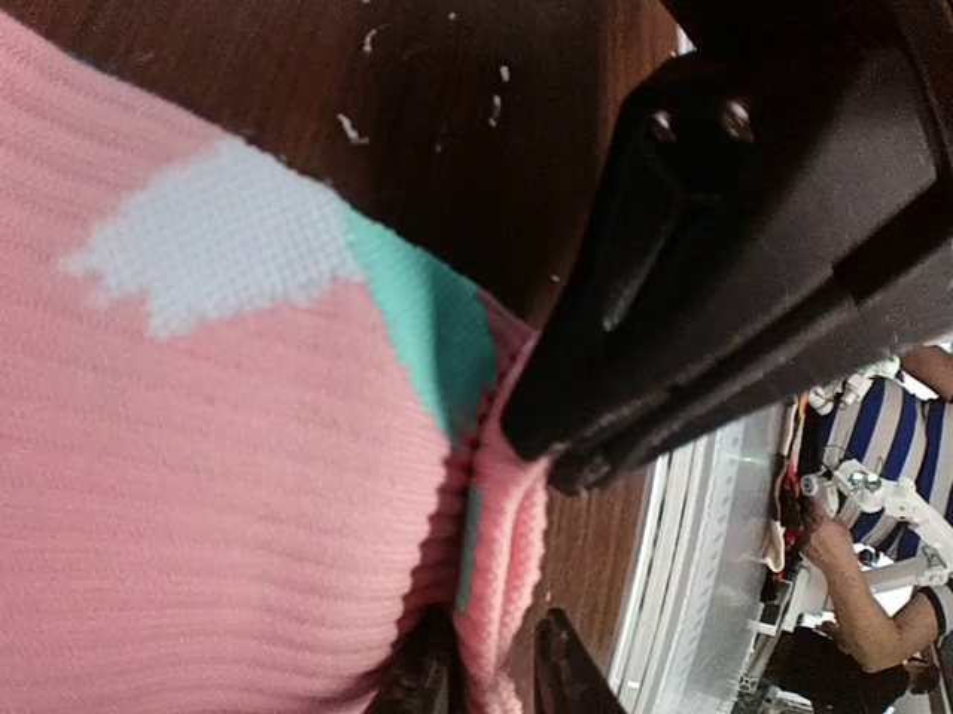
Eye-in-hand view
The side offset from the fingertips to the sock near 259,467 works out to 1.3 inches left.
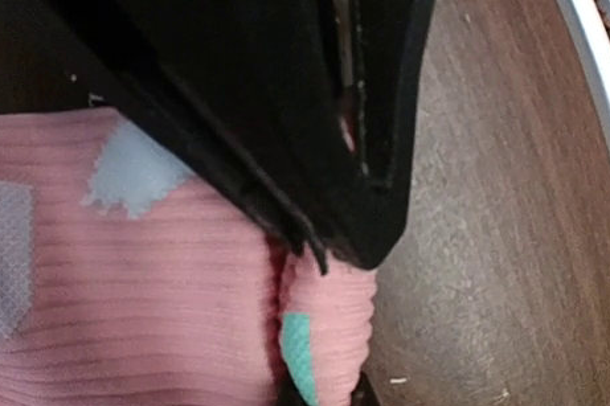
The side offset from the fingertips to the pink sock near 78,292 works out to 2.3 inches left.
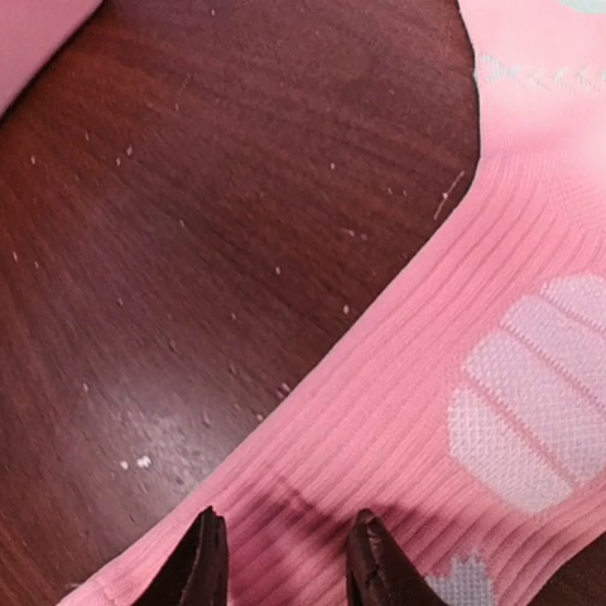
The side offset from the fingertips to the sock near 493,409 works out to 1.8 inches right.
